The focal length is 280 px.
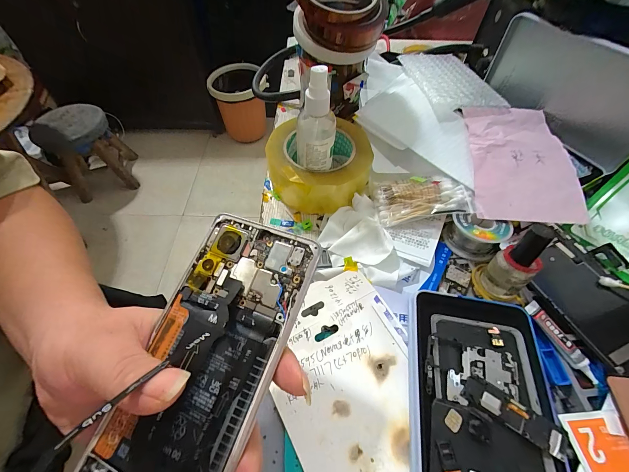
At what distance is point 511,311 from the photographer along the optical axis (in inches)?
9.65

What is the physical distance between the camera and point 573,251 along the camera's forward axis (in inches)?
10.96

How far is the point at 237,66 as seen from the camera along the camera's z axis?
141.1 cm

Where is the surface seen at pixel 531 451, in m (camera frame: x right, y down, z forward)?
(0.144, 0.143, 0.192)

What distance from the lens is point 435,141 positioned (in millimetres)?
337

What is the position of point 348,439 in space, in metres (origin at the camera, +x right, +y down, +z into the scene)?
(0.023, 0.143, 0.201)

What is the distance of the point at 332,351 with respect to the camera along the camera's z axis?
23.1 centimetres

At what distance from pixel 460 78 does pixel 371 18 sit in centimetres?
16.9

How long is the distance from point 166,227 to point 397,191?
1.20m

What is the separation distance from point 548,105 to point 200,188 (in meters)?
1.37

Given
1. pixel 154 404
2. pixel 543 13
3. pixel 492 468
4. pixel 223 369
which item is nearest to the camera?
pixel 154 404

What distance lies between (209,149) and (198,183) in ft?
0.82

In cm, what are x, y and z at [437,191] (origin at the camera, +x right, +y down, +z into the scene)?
(12.8, -4.6, 29.9)

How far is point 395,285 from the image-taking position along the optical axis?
26.9 centimetres

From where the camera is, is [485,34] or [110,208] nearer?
[485,34]

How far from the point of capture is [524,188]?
0.957 ft

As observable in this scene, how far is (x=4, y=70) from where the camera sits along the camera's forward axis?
2.735ft

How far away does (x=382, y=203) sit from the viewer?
1.042 feet

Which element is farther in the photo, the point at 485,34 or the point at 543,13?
the point at 485,34

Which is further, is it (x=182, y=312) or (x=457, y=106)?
(x=457, y=106)

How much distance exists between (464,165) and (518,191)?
2.28 inches

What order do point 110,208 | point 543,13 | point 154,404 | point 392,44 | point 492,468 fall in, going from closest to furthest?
point 154,404 < point 492,468 < point 543,13 < point 392,44 < point 110,208

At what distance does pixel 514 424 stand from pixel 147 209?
1.41 meters
